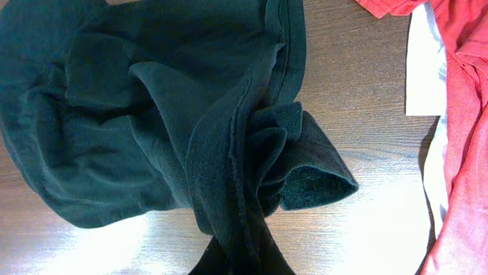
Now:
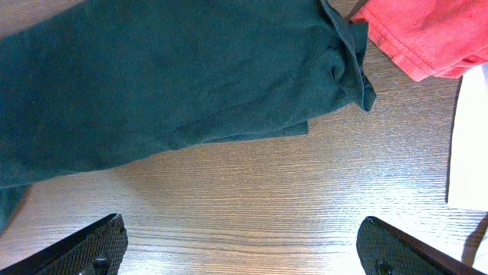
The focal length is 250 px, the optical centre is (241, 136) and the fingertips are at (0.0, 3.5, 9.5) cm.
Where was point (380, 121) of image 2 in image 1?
[353, 52]
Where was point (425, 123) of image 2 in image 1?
[386, 51]
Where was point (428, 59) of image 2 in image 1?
[384, 0]
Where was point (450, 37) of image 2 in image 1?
out of view
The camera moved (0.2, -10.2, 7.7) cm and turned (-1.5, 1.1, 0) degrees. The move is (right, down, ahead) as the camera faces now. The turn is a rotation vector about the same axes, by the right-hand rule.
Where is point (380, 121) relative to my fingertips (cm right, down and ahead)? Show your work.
In image 1: (353, 52)
Lens distortion: small
Corrected for the turn = (353, 52) rotated by (1.5, -1.1, 0) degrees = (348, 45)
Disparity in y = 45 - 121 = -76 px
Pixels from centre = 45 - 136 = -91 px
Depth = (focal length · move down - pixels from centre · move ahead) / disparity = (250 · (-10.2) - (-91) · 7.7) / (-76) = (-2550 - (-700.7)) / (-76) = -1849.3 / (-76) = 24.3 cm
Right of the camera = (x - centre x) · depth / focal length = (380 - 241) · 24.3 / 250 = 13.5 cm
Down from the camera = (y - centre y) · depth / focal length = (121 - 136) · 24.3 / 250 = -1.5 cm
Offset = (right, down, depth) - fingertips = (13.5, -1.5, 24.3) - (0.0, 3.5, 9.5) = (13.5, -5.0, 14.8) cm
If I closed now, would that point be between the fingertips? no
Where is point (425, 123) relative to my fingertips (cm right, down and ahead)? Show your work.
In image 1: (386, 51)
Lens distortion: small
Corrected for the turn = (386, 51) rotated by (1.5, -1.1, 0) degrees = (381, 45)
Disparity in y = 45 - 123 = -78 px
Pixels from centre = 45 - 136 = -91 px
Depth = (focal length · move down - pixels from centre · move ahead) / disparity = (250 · (-10.2) - (-91) · 7.7) / (-78) = (-2550 - (-700.7)) / (-78) = -1849.3 / (-78) = 23.7 cm
Right of the camera ≈ 17.7 cm
Down from the camera ≈ -1.3 cm
Offset = (right, down, depth) - fingertips = (17.7, -1.3, 23.7) - (0.0, 3.5, 9.5) = (17.7, -4.8, 14.2) cm
If I closed now, would that point be between the fingertips? no
